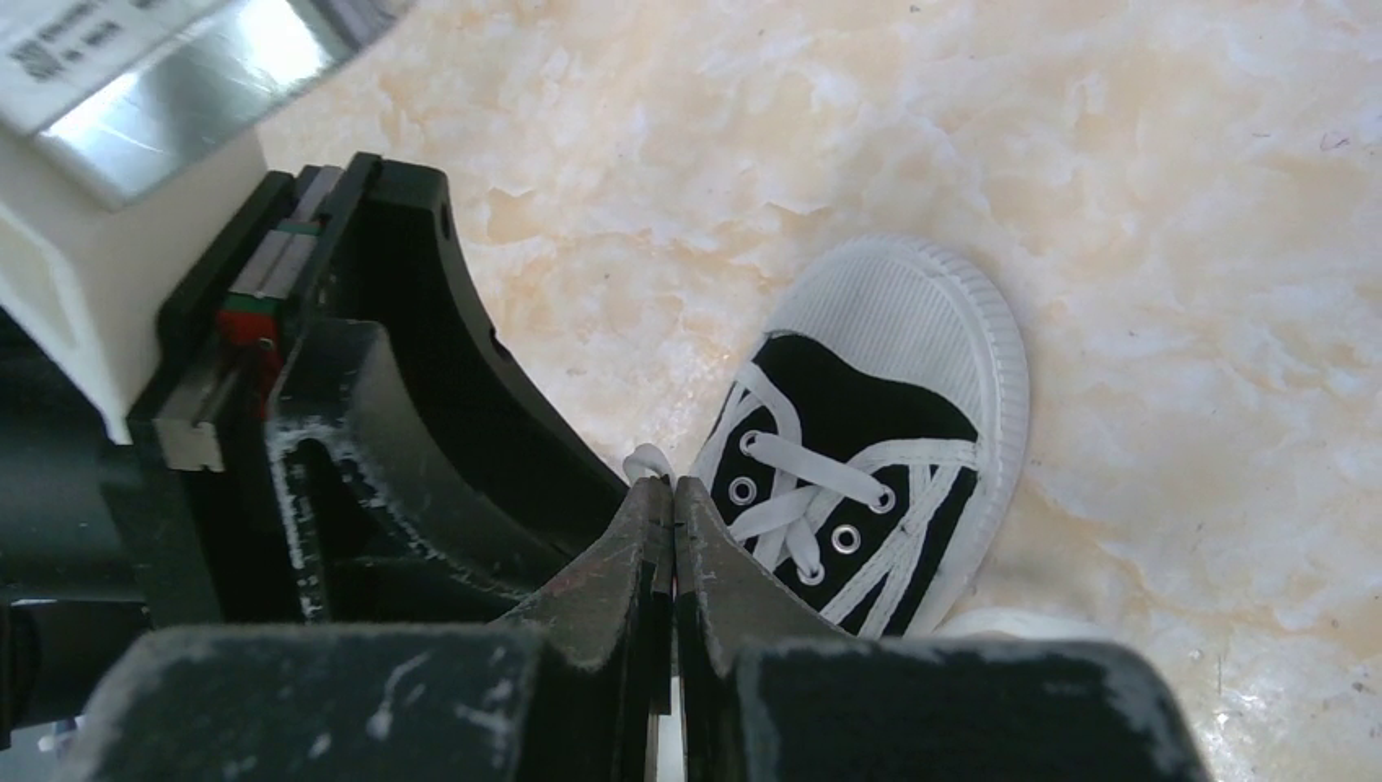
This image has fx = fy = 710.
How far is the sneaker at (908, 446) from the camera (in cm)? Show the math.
Physical size ≈ 9.2 cm
Opposite edges: (751, 357), (1007, 503)
Size in the image = √((1007 - 751)² + (503 - 357)²) = 295 px
Depth = focal length × physical size / size in the image = 710 × 9.2 / 295 = 22.1 cm
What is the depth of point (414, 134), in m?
0.387
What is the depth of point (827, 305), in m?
0.229
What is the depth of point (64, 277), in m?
0.081
